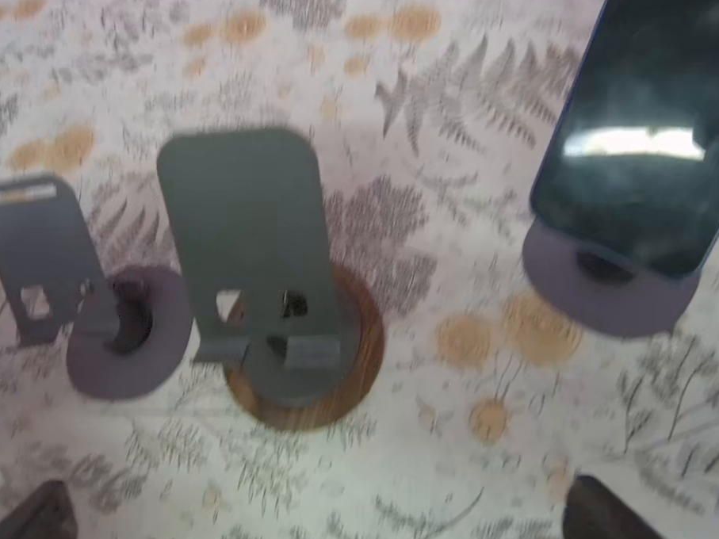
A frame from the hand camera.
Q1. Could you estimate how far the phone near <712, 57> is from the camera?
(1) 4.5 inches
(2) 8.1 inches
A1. 2

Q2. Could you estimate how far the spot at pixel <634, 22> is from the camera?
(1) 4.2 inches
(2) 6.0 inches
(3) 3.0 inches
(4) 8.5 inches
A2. 4

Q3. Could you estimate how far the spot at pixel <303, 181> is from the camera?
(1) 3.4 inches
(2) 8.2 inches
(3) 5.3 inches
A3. 2

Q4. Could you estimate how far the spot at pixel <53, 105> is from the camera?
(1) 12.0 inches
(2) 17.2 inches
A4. 2

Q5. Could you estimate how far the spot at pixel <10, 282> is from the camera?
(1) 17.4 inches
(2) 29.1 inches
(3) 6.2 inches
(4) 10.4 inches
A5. 4

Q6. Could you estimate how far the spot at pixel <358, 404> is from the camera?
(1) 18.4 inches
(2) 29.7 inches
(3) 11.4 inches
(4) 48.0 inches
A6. 3

